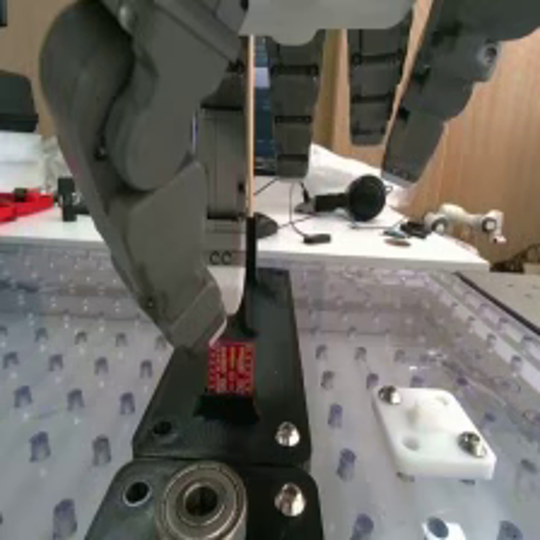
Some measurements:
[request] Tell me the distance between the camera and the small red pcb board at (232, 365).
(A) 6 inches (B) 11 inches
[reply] (A) 6 inches
